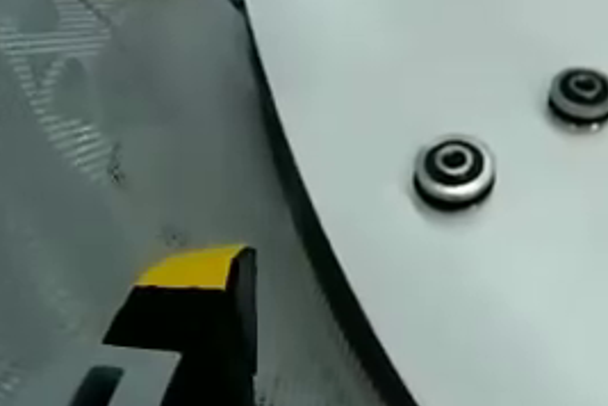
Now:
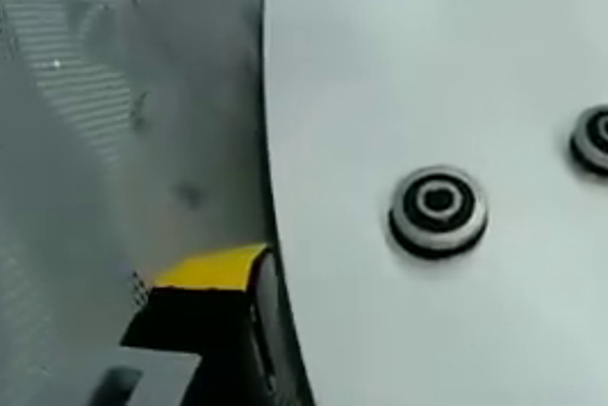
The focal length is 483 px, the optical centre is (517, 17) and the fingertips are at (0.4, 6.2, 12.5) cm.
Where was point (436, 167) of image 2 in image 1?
[448, 135]
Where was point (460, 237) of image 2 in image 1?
[475, 188]
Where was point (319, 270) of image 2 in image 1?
[361, 234]
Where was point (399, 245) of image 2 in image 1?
[424, 201]
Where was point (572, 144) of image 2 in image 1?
[550, 102]
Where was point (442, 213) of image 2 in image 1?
[458, 170]
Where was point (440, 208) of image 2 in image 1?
[456, 166]
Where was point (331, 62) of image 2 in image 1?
[327, 63]
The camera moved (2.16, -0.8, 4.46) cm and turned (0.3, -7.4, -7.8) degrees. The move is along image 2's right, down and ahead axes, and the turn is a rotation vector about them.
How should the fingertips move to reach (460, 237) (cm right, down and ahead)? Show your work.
Same point in image 1: (475, 188)
Lens distortion: large, but it mostly cancels out here
Without the rotation = (475, 188) rotated by (-0.3, 7.4, 7.8) degrees = (514, 187)
Parallax in x = 514 - 460 = 54 px
Pixels from centre = 514 - 517 = -3 px
Depth = (focal length × move right - pixels from centre × move ahead) / parallax = (483 × 2.16 - (-3) × 4.46) / 54 = (1043.28 - (-13.38)) / 54 = 1056.66 / 54 = 19.6 cm
Right of the camera ≈ -2.5 cm
Down from the camera ≈ 9.7 cm
From the fingertips = (right, down, depth) - fingertips = (-2.5, 9.7, 19.6) - (0.4, 6.2, 12.5) = (-2.9, 3.5, 7.1) cm
Between the fingers? no
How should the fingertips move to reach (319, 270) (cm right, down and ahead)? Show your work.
Same point in image 1: (361, 234)
Lens distortion: too large to triangulate
Depth ≈ 17.8 cm
Right of the camera ≈ -8.7 cm
Down from the camera ≈ 11.1 cm
From the fingertips = (right, down, depth) - fingertips = (-8.7, 11.1, 17.8) - (0.4, 6.2, 12.5) = (-9.1, 4.9, 5.3) cm
Between the fingers? no
